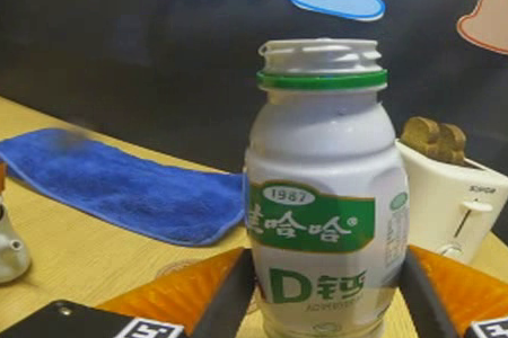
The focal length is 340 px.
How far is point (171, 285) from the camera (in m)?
0.105
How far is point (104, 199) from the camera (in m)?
0.305
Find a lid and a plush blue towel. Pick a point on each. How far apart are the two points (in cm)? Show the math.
Lid: pixel (324, 64), depth ~ 9.9 cm
Plush blue towel: pixel (178, 205), depth ~ 33.2 cm
Gap across the image ~ 16.8 cm
Depth gap = 33.2 - 9.9 = 23.3 cm
Total distance = sqrt(gap across the image**2 + depth gap**2) = sqrt(16.8**2 + 23.3**2) = 28.7 cm
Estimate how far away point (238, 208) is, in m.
0.358
